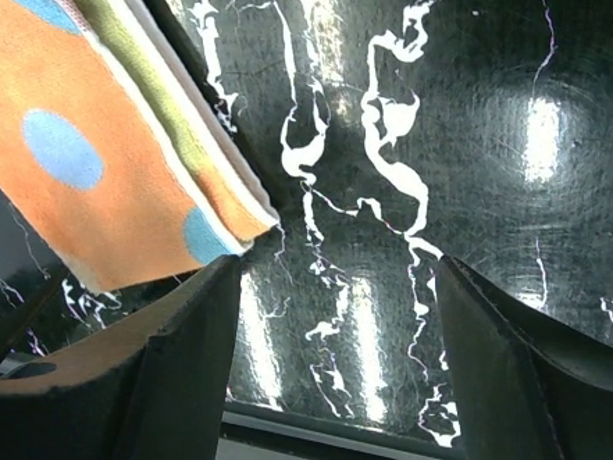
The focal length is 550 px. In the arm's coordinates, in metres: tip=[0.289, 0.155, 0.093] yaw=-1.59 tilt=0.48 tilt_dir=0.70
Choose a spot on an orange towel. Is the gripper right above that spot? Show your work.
Orange towel: pixel (74, 122)
Spot straight below the gripper: (408, 147)
Gap right in the image ≈ -0.151 m
Gap up in the image ≈ 0.000 m
Image right, in the arm's axes = (cos(yaw), sin(yaw)) = (cos(-1.59), sin(-1.59)) = (-0.019, -1.000)
Image up, in the arm's axes = (-sin(yaw), cos(yaw)) = (1.000, -0.019)
Move = gap right · image right + gap up · image up = -0.151 · (-0.019, -1.000) + 0.000 · (1.000, -0.019) = (0.003, 0.151) m
Goal = tip + move = (0.289, 0.155) + (0.003, 0.151) = (0.292, 0.306) m
Length of the move = √(0.003² + 0.151²) = 0.151 m
Lined up (within 0.02 m)? 0.151 ≥ 0.02, so no
